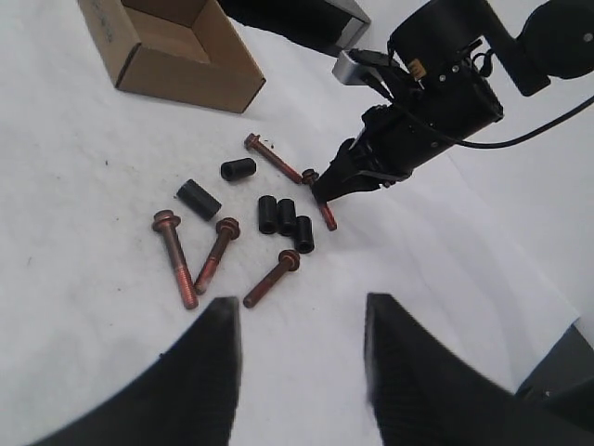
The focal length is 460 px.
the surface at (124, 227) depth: 32.0 cm
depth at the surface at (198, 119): 45.7 cm
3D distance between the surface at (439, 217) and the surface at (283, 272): 36.6 cm
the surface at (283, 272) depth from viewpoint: 37.5 cm
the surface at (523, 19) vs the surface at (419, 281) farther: the surface at (523, 19)
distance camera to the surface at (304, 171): 49.2 cm
